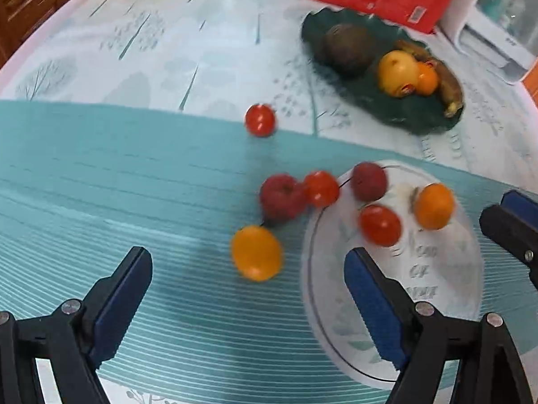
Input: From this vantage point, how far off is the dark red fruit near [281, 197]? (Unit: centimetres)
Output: The dark red fruit near [281, 197] sits about 18.4 cm away.
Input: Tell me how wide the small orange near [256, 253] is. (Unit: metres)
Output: About 0.032 m, judging by the image.
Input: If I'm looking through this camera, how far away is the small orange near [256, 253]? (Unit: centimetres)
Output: 16.3 cm, roughly.
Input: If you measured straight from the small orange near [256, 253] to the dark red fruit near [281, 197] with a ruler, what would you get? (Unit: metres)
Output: Roughly 0.043 m.
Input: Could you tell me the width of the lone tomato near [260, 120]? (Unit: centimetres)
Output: roughly 2.7 cm
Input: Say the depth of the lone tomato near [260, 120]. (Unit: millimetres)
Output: 224 mm, roughly.
